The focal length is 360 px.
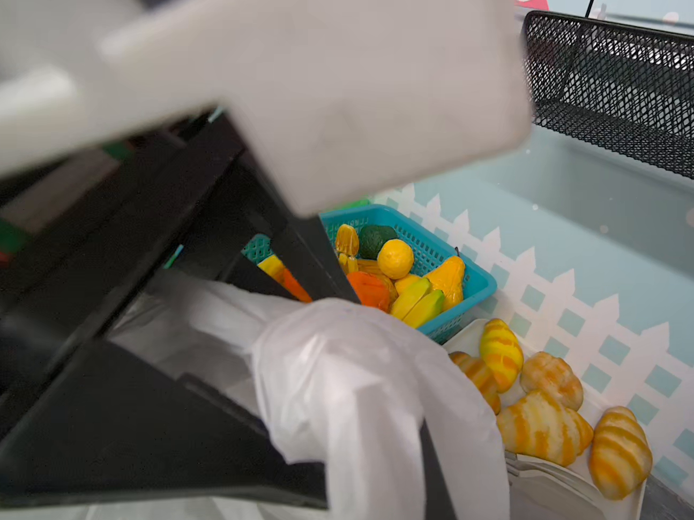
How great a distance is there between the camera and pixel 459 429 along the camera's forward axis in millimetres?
95

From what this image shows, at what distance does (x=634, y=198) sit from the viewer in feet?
1.264

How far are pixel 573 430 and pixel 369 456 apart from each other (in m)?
0.435

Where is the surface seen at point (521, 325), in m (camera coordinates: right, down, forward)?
(0.275, 0.096, 0.535)

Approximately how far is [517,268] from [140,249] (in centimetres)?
53.5

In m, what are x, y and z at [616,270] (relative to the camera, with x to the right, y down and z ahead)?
(0.349, 0.013, 0.418)

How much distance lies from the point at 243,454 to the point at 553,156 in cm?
50.1

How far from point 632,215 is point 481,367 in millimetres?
257

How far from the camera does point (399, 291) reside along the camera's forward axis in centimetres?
54.2

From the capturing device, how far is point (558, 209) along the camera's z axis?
455 millimetres

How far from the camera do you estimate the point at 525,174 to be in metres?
0.478

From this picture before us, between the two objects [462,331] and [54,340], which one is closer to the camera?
[54,340]

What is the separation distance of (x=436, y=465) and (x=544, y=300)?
506 mm

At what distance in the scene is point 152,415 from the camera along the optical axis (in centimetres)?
7.4

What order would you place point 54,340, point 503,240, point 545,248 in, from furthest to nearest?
point 503,240
point 545,248
point 54,340

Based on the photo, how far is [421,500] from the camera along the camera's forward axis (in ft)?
0.219

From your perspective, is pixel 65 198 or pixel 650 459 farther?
pixel 650 459

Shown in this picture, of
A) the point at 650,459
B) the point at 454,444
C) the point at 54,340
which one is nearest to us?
the point at 54,340

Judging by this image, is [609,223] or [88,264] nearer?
[88,264]

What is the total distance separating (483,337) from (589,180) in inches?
10.03

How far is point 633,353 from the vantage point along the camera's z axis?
425 mm

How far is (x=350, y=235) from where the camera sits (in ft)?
1.695

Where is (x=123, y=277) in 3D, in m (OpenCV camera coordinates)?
(-0.041, 0.003, 0.075)
